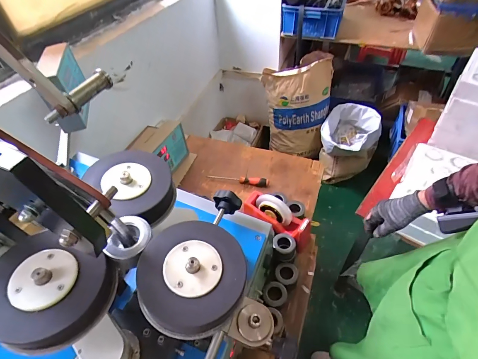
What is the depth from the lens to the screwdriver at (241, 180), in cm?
99.9
